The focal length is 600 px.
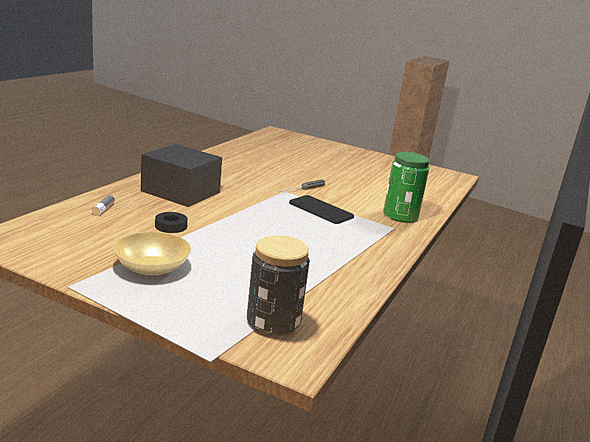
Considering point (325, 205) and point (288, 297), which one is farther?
point (325, 205)

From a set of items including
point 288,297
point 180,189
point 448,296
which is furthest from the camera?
point 448,296

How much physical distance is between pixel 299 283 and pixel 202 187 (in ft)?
1.82

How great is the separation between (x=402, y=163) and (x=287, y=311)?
59.1cm

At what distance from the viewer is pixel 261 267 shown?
0.88m

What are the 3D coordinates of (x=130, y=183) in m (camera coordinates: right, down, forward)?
(-0.396, -0.092, 1.444)

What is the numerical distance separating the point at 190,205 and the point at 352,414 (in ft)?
3.41

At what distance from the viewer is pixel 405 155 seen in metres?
1.39

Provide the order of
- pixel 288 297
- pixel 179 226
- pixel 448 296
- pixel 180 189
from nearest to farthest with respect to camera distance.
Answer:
pixel 288 297 < pixel 179 226 < pixel 180 189 < pixel 448 296

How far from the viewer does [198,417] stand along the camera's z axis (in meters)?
1.92

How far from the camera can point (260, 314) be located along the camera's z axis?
0.91 meters

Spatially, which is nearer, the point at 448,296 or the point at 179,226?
the point at 179,226

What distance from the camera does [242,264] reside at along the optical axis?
1122 mm

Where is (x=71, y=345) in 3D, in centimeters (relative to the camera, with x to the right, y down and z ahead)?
(-81.1, 45.2, 217.7)

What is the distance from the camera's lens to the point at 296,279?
0.89 meters

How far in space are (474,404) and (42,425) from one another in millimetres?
1438

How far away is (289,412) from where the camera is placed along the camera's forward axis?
1.99m

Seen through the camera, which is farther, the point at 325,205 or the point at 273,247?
the point at 325,205

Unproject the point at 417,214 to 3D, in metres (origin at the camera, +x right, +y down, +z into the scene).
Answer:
(0.288, -0.017, 1.414)

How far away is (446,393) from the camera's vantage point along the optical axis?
2.17 meters

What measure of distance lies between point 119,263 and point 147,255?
0.171 feet

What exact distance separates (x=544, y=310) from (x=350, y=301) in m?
0.46

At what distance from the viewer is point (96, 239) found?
1.15 metres
